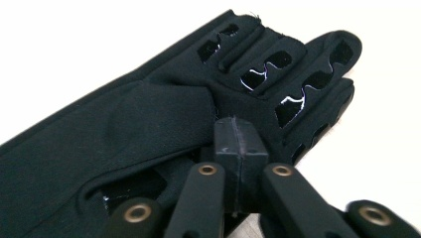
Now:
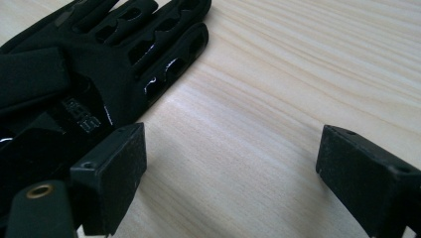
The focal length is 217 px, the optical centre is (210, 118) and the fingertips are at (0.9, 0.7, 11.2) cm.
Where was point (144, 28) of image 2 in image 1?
[289, 77]
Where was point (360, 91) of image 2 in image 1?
out of view
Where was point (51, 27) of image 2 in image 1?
[190, 56]
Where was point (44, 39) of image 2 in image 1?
[186, 71]
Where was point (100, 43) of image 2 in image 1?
[245, 90]
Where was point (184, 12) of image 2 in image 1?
[336, 66]
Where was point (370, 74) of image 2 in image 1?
out of view
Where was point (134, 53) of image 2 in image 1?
[282, 111]
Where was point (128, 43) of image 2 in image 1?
[273, 95]
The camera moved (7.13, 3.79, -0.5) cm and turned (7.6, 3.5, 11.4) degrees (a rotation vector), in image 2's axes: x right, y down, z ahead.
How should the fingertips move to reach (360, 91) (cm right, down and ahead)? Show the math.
Match in image 1: out of view, so can't triangulate
Depth by eye ≈ 12.5 cm
Right of the camera ≈ 8.8 cm
Down from the camera ≈ -1.6 cm
From the fingertips = (right, down, depth) − fingertips = (8.8, -1.6, 12.5) − (0.9, 0.7, 11.2) = (7.9, -2.3, 1.3) cm
Would closing now pinch that exact spot? no
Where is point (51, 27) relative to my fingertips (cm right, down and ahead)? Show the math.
Match in image 1: (190, 56)
Lens distortion: small
Corrected for the turn = (190, 56) rotated by (-7.6, -3.5, -11.4) degrees = (168, 92)
Parallax in x = 168 − 51 = 117 px
Pixels from centre = 168 − 210 = -42 px
Depth = (focal length × move right − pixels from centre × move ahead) ÷ parallax = (217 × 7.13 − (-42) × (-0.5)) ÷ 117 = (1547.21 − 21) ÷ 117 = 1526.21 ÷ 117 = 13.0 cm
Right of the camera = (x − centre x) × depth ÷ focal length = (51 − 210) × 13.0 ÷ 217 = -9.5 cm
Down from the camera = (y − centre y) × depth ÷ focal length = (27 − 118) × 13.0 ÷ 217 = -5.5 cm
From the fingertips = (right, down, depth) − fingertips = (-9.5, -5.5, 13.0) − (0.9, 0.7, 11.2) = (-10.4, -6.2, 1.8) cm
Would closing now pinch that exact spot? no
